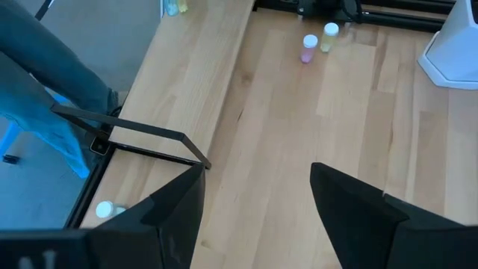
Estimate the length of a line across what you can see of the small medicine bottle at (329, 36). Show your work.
Physical span ~ 6.2 cm
Edge pixels: (326, 51), (332, 23)
Span in pixels = sqrt((332 - 326)**2 + (51 - 23)**2) = 29 px
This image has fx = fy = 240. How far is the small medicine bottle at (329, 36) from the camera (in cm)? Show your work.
Depth = focal length * physical span / span in pixels = 240 * 6.2 / 29 = 51.3 cm
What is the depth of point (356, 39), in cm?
53.1
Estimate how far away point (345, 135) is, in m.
0.46
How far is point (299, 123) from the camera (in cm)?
48.0
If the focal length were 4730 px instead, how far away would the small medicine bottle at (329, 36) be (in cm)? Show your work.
Depth = focal length * physical span / span in pixels = 4730 * 6.2 / 29 = 1011.2 cm
